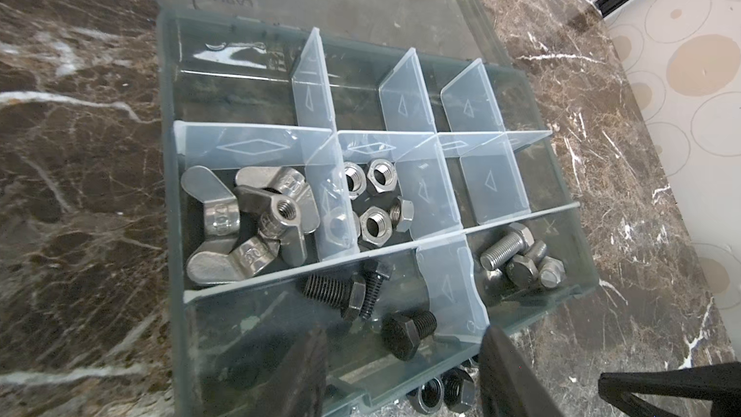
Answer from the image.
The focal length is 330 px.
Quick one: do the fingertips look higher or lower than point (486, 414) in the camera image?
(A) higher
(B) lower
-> (A)
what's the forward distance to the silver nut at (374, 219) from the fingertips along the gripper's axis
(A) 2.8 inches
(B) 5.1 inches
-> (B)
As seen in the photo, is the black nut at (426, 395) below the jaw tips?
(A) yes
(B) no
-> (A)
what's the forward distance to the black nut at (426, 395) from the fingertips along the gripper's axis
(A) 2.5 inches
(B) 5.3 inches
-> (A)
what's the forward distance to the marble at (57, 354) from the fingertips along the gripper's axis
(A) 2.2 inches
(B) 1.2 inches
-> (B)
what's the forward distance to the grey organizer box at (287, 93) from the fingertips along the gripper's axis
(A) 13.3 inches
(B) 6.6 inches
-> (B)
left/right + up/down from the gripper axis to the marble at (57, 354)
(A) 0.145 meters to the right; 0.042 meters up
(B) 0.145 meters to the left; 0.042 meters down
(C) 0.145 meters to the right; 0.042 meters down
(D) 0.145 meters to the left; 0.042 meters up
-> (B)
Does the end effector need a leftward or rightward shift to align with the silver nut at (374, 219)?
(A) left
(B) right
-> (A)
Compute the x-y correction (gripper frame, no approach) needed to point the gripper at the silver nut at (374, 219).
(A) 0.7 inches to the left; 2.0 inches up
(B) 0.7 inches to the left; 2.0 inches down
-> (B)
